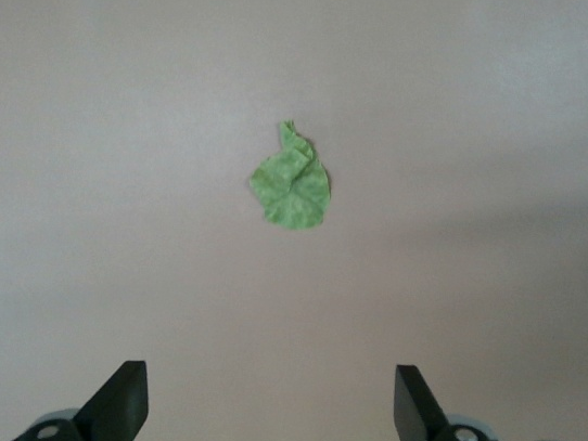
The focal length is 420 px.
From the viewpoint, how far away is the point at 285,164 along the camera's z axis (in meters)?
0.575

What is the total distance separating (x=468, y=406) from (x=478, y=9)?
1.803 ft

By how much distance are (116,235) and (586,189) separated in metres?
0.659

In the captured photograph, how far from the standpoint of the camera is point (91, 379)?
26.81 inches

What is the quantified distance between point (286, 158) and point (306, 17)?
18.4cm

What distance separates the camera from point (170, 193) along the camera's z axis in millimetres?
610

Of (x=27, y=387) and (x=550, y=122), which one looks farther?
(x=27, y=387)

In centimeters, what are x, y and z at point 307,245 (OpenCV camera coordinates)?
(1.9, 3.6, 60.0)

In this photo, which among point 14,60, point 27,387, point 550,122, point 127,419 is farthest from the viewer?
point 27,387

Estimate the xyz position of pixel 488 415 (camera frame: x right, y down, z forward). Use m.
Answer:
(0.289, 0.290, 0.611)

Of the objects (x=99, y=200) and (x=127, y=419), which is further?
(x=99, y=200)

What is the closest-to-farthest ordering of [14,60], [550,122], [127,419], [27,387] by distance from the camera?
[127,419]
[550,122]
[14,60]
[27,387]

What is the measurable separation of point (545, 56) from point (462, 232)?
0.796ft

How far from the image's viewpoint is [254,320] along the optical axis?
0.629 meters

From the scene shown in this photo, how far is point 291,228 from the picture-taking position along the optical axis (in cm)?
59.8

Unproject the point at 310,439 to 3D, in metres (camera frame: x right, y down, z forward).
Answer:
(0.026, 0.345, 0.653)

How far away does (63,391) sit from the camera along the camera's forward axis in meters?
0.691

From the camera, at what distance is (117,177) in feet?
2.017

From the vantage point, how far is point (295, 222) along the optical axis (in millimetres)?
594

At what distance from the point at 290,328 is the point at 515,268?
1.082 ft

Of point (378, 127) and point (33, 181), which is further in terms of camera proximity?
point (33, 181)

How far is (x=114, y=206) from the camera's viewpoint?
0.623 m

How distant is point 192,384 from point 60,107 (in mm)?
460
